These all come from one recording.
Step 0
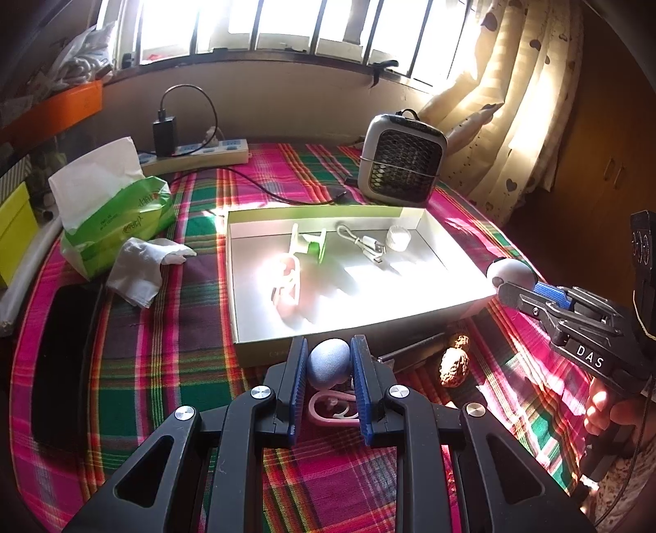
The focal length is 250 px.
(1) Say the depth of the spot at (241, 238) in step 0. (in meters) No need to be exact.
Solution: 0.25 meters
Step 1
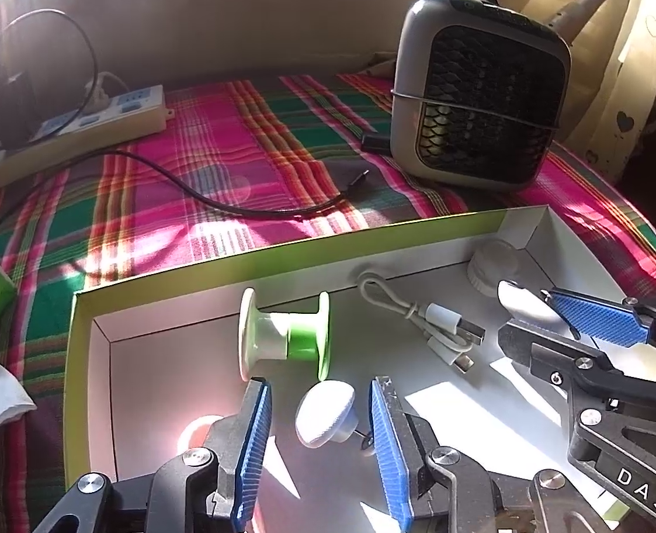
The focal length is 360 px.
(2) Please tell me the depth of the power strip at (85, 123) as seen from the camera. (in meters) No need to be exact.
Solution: 0.25 meters
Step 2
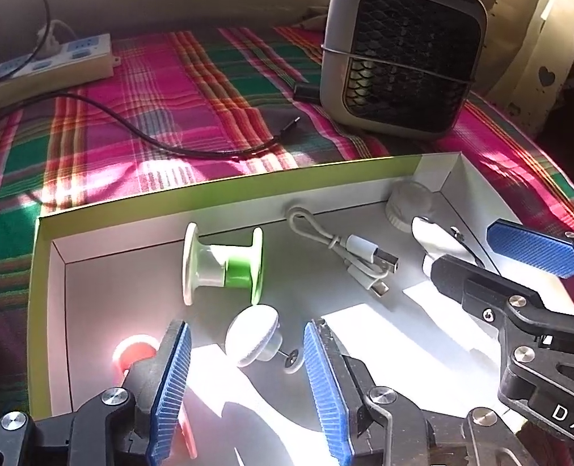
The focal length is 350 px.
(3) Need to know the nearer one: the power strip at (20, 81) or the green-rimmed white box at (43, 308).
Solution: the green-rimmed white box
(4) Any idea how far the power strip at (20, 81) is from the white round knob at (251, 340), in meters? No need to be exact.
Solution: 0.31 meters
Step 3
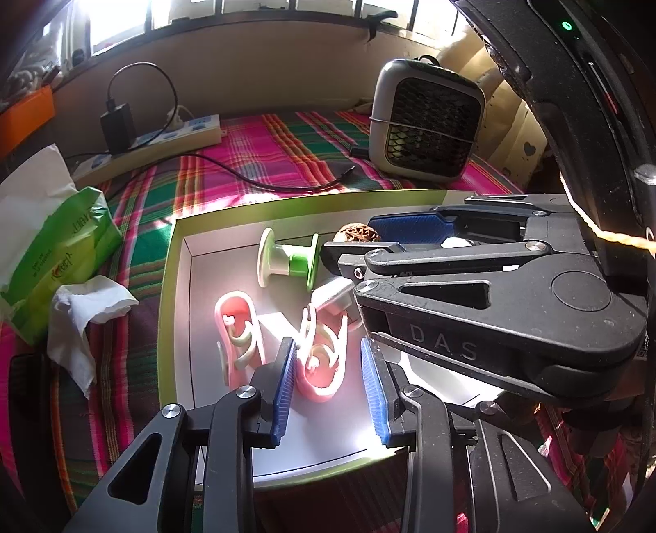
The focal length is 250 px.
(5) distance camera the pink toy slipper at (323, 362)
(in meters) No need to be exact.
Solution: 0.12 meters
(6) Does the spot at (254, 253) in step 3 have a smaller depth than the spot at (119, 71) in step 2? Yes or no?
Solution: yes
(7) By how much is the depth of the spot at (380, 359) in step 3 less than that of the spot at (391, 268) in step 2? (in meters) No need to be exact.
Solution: 0.07 meters
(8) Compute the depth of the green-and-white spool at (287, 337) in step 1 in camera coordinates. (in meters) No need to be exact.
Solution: 0.12 meters
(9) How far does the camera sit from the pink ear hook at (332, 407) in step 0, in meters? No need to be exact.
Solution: 0.14 meters
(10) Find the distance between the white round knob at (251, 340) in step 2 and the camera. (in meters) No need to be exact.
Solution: 0.12 meters
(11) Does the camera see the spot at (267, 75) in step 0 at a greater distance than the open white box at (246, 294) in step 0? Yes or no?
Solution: yes
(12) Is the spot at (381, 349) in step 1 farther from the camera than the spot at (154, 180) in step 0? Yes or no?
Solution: no
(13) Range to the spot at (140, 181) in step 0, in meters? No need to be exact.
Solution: 0.22 meters
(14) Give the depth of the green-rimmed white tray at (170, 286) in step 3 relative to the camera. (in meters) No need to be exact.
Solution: 0.11 meters
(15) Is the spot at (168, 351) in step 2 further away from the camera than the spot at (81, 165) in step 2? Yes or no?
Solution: no
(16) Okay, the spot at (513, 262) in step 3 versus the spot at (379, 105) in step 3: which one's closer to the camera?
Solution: the spot at (513, 262) in step 3
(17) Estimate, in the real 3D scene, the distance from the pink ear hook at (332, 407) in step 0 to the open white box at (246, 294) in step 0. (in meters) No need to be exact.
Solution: 0.12 meters
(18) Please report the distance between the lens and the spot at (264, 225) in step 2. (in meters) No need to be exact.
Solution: 0.18 meters
